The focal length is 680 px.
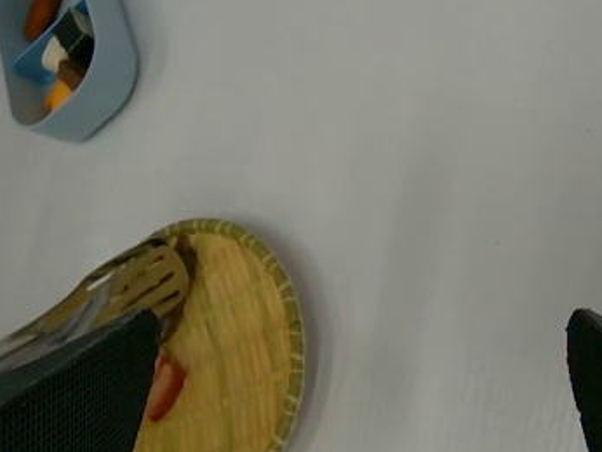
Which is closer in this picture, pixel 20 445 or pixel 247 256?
pixel 20 445

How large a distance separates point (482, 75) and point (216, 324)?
213 mm

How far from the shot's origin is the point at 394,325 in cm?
36.0

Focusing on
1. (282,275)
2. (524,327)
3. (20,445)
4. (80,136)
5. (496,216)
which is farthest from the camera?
(80,136)

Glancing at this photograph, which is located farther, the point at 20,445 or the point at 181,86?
the point at 181,86

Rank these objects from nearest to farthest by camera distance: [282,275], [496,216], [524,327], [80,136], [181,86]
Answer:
[524,327] < [496,216] < [282,275] < [181,86] < [80,136]

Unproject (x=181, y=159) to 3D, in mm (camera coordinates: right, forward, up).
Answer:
(-81, 484, 46)

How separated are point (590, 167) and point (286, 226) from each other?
0.181 m

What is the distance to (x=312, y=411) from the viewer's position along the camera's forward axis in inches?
14.87

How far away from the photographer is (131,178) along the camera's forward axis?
51.0 cm

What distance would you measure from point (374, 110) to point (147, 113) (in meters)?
0.197

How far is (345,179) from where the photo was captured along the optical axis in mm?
401

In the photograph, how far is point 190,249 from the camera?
436 mm

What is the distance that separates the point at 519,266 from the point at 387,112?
0.405ft

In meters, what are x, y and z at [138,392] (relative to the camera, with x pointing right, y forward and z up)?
(-0.033, 0.142, -0.034)

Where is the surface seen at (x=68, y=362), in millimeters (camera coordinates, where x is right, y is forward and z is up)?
(-37, 113, -22)

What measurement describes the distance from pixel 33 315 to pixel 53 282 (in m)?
0.030

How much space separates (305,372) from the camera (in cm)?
38.5

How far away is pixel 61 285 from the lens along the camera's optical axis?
1.728 ft

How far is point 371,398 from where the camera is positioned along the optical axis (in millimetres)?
359

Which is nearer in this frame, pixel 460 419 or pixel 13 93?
pixel 460 419

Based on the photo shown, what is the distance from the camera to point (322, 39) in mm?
436

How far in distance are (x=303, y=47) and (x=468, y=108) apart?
130 mm
